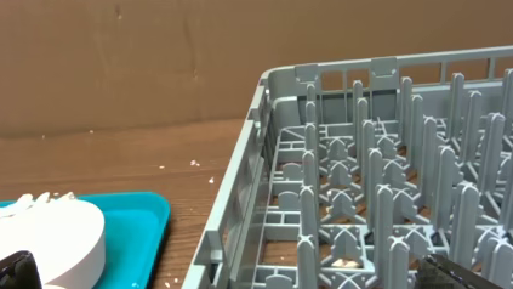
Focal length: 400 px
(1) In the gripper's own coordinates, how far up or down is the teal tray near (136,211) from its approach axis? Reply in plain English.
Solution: It's 199 millimeters down.
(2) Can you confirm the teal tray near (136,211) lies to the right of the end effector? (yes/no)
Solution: no
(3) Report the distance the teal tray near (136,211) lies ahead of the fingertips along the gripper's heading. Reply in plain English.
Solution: 295 millimeters ahead.
